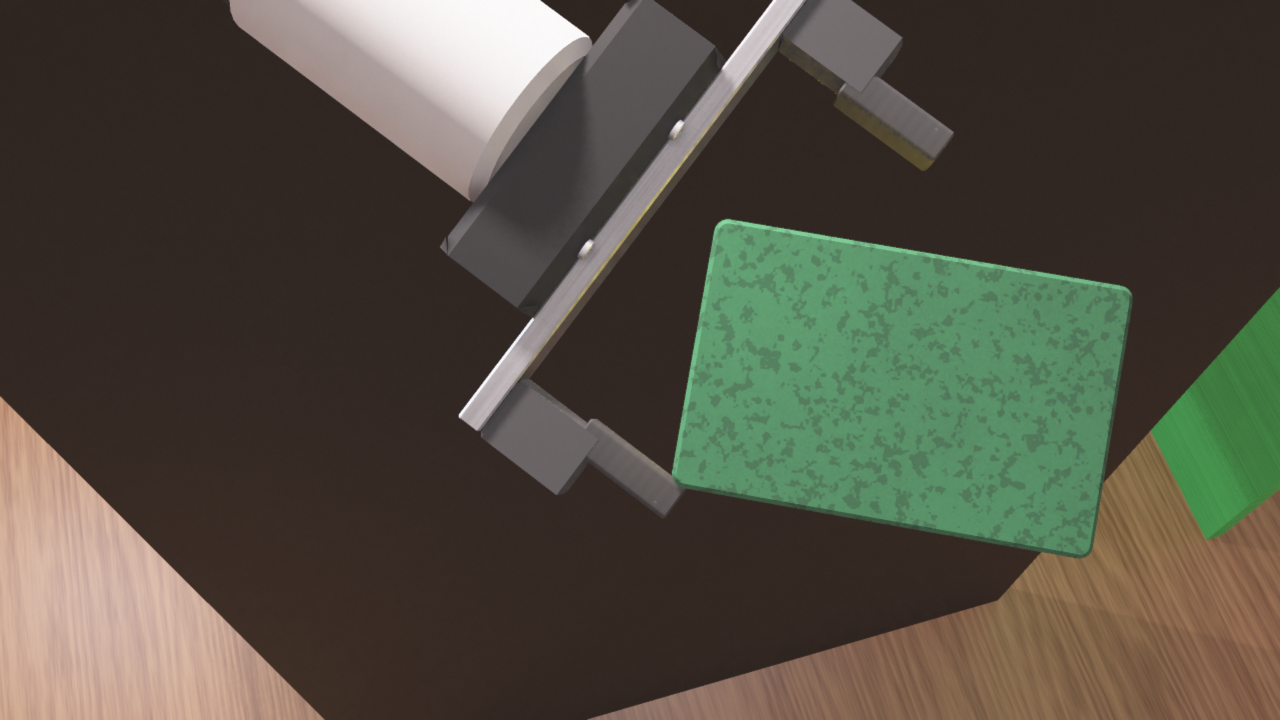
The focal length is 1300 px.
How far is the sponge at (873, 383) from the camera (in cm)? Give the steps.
Physical span ~ 9.2 cm
Edges: (693, 353), (1112, 424)
Span in pixels = sqrt((1112 - 693)**2 + (424 - 353)**2) = 425 px
Distance = focal length * physical span / span in pixels = 1300 * 9.2 / 425 = 28.1 cm
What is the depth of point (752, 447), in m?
0.283
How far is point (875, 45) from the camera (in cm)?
29.7
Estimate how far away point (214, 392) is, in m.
0.551
